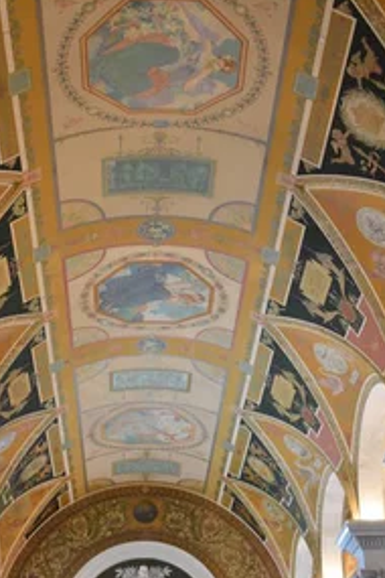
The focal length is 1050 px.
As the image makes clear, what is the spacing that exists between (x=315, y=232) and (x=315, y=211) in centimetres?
50

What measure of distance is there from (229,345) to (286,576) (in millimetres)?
8596

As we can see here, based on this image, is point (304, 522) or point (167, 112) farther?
point (304, 522)

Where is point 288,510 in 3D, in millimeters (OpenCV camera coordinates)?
(2023, 4641, 22722)

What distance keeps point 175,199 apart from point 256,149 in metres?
2.02

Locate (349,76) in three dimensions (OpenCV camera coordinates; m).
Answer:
(1.73, -2.35, 11.50)

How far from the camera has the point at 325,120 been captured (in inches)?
488

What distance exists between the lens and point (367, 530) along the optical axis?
661 inches

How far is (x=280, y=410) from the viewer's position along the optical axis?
64.3 ft

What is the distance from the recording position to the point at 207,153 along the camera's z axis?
13940 millimetres

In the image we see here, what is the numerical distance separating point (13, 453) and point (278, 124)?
10852mm

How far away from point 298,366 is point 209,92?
6.39 m

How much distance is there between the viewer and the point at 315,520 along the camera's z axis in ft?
69.6

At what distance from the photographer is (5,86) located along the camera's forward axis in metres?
11.8

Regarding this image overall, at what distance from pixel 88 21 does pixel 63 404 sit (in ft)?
36.1

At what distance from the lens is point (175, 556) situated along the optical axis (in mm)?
25864

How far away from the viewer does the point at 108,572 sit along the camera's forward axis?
2569 centimetres

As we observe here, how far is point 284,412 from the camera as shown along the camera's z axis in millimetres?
19521

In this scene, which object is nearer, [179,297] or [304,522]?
[179,297]

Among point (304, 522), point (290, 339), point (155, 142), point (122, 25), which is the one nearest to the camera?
point (122, 25)

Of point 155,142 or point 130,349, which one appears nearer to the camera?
point 155,142

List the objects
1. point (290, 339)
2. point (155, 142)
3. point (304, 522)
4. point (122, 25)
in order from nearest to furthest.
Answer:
point (122, 25), point (155, 142), point (290, 339), point (304, 522)

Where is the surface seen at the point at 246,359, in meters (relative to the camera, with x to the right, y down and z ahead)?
(0.96, 1.26, 19.09)
